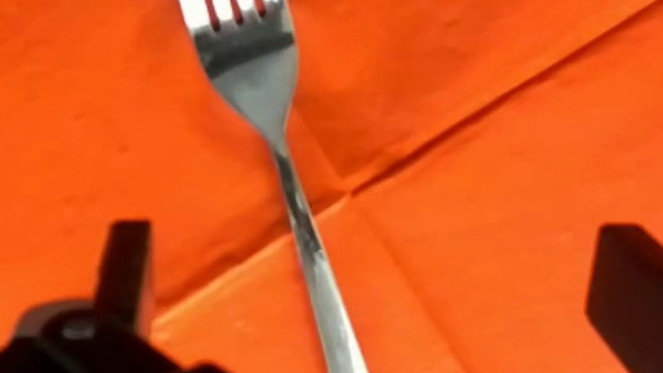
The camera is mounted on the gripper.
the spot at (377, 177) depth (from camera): 22.2 centimeters
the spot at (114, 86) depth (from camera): 21.2 centimeters
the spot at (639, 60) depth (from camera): 22.7 centimeters
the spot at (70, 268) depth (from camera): 21.8 centimeters
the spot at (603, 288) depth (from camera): 16.5 centimeters
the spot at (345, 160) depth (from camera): 22.1 centimeters
